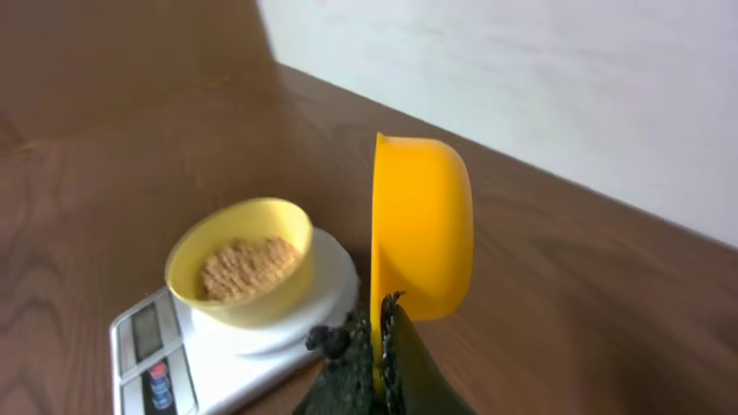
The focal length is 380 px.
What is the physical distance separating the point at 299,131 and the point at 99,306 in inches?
15.21

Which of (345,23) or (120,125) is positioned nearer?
(345,23)

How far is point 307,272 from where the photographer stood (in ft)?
0.986

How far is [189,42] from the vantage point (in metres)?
0.902

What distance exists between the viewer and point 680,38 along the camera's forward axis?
0.919 ft

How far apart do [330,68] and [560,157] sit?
52.8 cm

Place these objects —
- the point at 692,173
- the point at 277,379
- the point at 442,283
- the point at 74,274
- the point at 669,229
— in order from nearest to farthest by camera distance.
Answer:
the point at 442,283 → the point at 277,379 → the point at 692,173 → the point at 669,229 → the point at 74,274

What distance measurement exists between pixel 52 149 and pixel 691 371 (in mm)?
1073

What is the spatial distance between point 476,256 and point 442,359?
113 millimetres

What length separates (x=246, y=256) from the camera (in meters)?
0.338

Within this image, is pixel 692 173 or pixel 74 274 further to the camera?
pixel 74 274

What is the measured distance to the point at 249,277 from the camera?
0.321m

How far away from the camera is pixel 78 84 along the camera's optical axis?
818mm

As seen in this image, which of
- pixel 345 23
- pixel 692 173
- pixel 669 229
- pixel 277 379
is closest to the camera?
pixel 277 379

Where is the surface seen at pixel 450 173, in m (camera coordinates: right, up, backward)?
(0.025, 0.009, -0.110)

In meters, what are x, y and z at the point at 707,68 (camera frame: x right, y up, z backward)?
(0.255, 0.102, -0.276)

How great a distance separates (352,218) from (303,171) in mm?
143

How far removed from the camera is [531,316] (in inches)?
11.98

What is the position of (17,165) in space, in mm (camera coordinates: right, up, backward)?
(-711, 82, -759)

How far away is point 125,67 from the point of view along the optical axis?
0.851 m

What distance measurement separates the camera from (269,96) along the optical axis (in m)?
0.822

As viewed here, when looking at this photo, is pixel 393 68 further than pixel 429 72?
Yes

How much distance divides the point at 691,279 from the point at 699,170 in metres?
0.092
